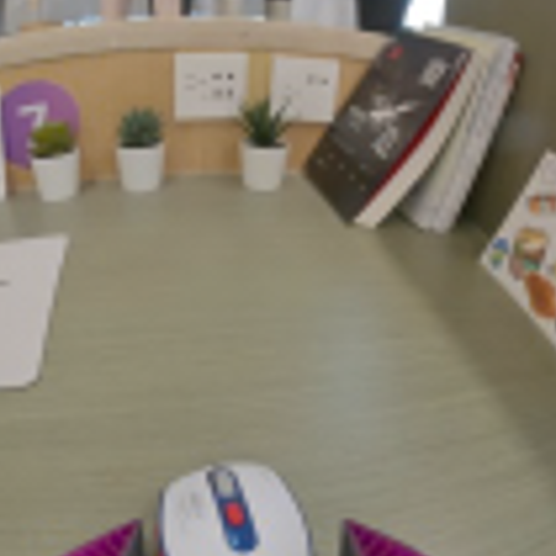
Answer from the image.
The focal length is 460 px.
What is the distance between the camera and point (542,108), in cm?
40.7 centimeters
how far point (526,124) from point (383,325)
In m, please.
0.298 meters
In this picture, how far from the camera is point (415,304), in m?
0.384 meters
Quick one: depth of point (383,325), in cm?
35.3 centimeters
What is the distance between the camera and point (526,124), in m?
0.435 meters
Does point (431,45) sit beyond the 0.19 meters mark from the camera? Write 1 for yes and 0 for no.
1
